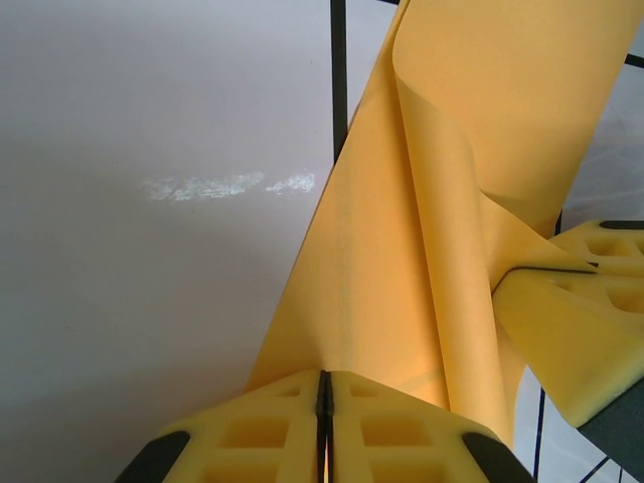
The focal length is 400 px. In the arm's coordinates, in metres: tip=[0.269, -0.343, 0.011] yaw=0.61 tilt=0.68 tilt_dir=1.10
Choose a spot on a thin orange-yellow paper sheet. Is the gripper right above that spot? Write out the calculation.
Thin orange-yellow paper sheet: at (486, 96)
Where the gripper would land: (319, 383)
Error right in the image ≈ 0.056 m
Error up in the image ≈ 0.073 m
Image right, in the arm's axes = (cos(yaw), sin(yaw)) = (cos(0.61), sin(0.61)) = (0.820, 0.573)
Image up, in the arm's axes = (-sin(yaw), cos(yaw)) = (-0.573, 0.820)
Move = error right · image right + error up · image up = 0.056 · (0.820, 0.573) + 0.073 · (-0.573, 0.820) = (0.004, 0.092) m
New position = tip + move = (0.269, -0.343) + (0.004, 0.092) = (0.273, -0.251) m
Distance to move = √(0.004² + 0.092²) = 0.092 m
Lined up (within 0.02 m)? 0.092 ≥ 0.02, so no
